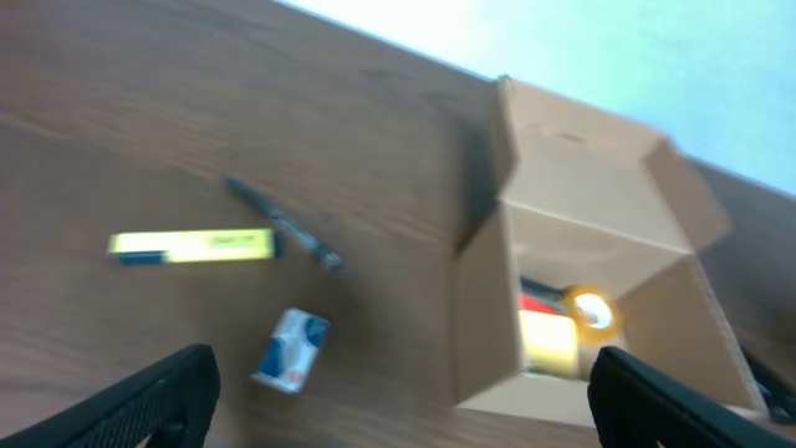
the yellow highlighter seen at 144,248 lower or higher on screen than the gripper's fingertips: higher
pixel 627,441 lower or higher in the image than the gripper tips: lower
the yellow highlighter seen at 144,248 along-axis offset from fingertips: 18.6cm
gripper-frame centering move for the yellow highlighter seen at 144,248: left: 18.8cm, then down: 7.4cm
